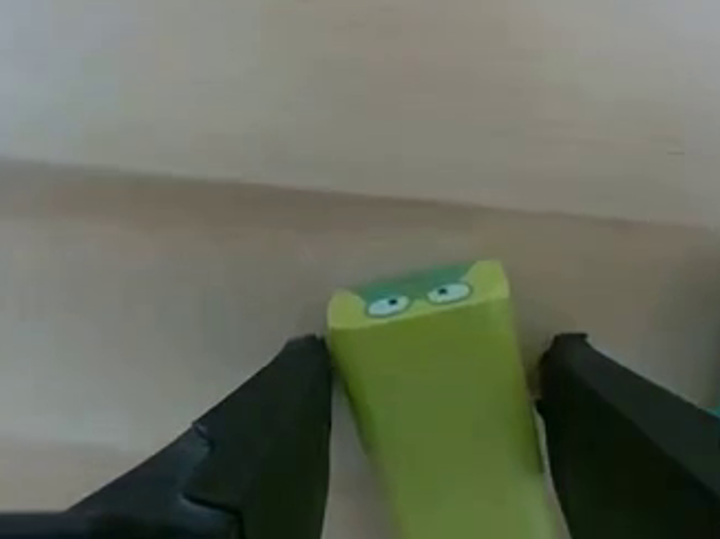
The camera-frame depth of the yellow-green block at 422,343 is 4 inches.
